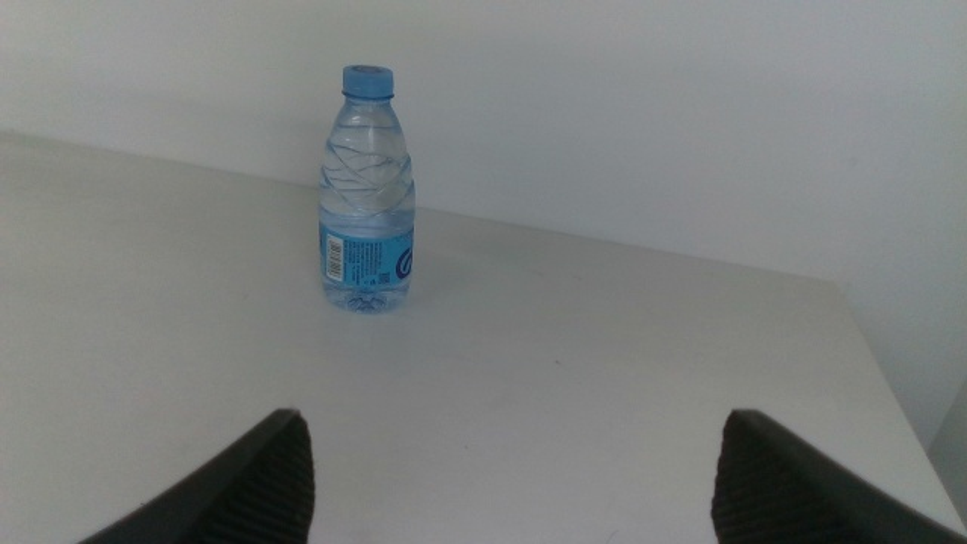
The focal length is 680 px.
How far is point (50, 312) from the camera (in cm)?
43.9
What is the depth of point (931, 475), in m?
0.394
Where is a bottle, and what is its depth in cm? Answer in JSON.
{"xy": [367, 191], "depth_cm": 43.9}
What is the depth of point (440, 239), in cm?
61.0
